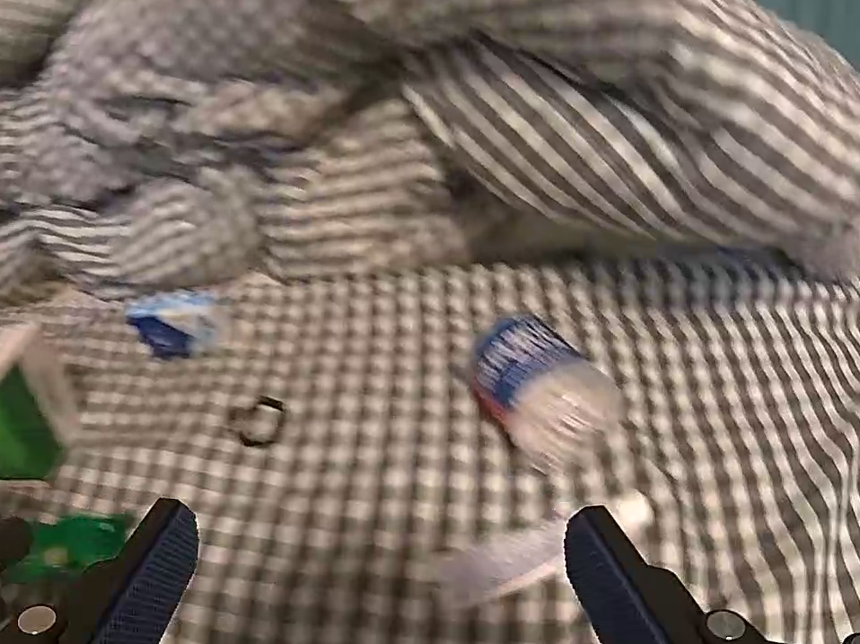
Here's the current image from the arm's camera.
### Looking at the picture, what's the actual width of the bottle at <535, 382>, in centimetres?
5.8 cm

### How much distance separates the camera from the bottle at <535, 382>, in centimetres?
28.7 cm

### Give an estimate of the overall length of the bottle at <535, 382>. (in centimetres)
8.9 cm

